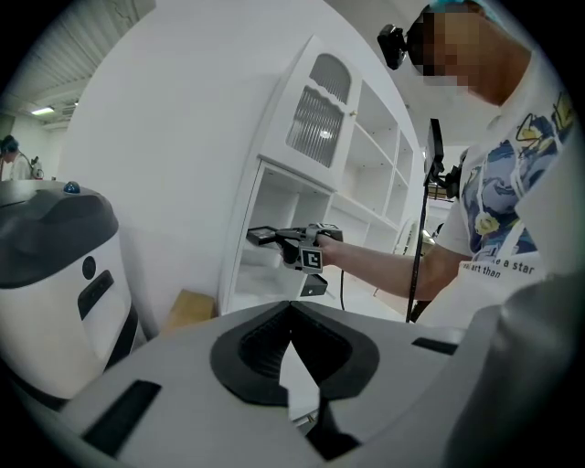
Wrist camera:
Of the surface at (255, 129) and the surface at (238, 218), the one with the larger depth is the surface at (255, 129).
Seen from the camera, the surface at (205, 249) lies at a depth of 22 inches.
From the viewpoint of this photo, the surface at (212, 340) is 2 inches away.
